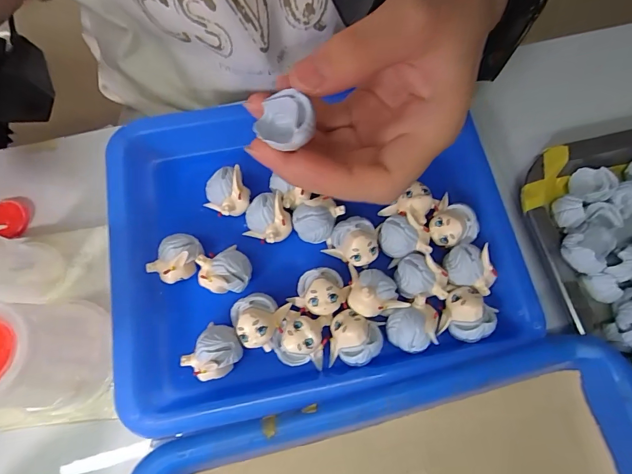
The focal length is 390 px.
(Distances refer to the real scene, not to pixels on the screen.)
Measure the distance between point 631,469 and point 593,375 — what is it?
4.4 cm

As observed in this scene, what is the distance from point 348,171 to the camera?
146 millimetres

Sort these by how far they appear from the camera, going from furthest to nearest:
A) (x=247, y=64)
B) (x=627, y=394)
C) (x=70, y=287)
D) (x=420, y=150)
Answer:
(x=247, y=64) → (x=70, y=287) → (x=627, y=394) → (x=420, y=150)

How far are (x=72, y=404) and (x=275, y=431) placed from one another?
0.340 ft

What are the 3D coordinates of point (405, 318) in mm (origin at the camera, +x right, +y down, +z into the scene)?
(46, 42, 201)

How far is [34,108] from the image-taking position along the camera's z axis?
247 millimetres

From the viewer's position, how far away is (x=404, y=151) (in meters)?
0.156

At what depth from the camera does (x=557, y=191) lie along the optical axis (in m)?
0.246

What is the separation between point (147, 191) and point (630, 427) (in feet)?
0.949

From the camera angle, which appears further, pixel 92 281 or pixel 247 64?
pixel 247 64

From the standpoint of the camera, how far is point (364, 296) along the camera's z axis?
0.655 feet

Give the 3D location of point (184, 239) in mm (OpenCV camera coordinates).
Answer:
(-72, 1, 213)

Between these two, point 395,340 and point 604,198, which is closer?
point 395,340

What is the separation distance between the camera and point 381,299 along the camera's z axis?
20.3 centimetres

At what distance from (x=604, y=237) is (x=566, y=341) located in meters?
0.070

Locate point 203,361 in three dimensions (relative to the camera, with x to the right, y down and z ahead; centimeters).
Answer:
(-5.6, 6.2, 19.4)

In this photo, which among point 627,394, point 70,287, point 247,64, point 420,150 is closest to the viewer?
point 420,150

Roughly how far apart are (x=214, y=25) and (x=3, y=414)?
0.233 metres

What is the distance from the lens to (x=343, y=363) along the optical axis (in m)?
0.207

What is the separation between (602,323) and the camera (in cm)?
21.9

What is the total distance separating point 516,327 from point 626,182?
11.8 cm

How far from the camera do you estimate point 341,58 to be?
14.6 centimetres

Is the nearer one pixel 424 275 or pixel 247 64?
pixel 424 275
